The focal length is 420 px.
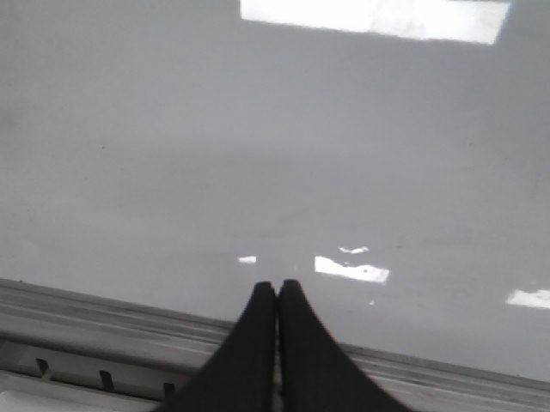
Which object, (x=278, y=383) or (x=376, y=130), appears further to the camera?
(x=376, y=130)

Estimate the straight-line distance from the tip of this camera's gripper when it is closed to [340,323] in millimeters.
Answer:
46

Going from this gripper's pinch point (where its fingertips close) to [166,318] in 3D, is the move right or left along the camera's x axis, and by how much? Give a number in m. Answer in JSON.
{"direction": "left", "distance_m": 0.042}

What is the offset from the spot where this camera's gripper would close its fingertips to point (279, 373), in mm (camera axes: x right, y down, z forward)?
(0, 7, -24)

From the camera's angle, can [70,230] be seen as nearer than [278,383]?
No

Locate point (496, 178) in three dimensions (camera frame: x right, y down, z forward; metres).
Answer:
(0.080, -0.007, 0.156)

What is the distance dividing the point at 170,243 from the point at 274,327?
0.264 ft

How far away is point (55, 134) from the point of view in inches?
6.35

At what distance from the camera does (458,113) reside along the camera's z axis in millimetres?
157

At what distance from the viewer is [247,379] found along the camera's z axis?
0.229 ft

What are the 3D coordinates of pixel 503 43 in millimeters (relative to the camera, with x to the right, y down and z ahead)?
(84, -57, 158)

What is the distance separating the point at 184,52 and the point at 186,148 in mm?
37

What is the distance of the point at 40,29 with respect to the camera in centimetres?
16.4

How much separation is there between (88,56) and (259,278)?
107 mm

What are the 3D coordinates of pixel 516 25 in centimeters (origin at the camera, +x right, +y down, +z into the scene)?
(8.9, -6.4, 15.8)

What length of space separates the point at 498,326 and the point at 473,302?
0.012 metres

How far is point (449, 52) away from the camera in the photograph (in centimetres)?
15.9

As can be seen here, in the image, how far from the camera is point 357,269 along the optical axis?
156mm

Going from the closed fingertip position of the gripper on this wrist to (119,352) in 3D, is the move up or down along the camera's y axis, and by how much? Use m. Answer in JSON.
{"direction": "down", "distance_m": 0.025}

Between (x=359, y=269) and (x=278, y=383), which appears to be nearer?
(x=278, y=383)

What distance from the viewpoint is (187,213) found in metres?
0.159

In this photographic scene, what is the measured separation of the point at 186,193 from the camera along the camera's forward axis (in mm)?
159

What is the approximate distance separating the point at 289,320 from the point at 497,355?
0.103 metres

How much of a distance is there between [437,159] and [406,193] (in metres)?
0.017

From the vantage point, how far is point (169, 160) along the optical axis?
0.160 metres
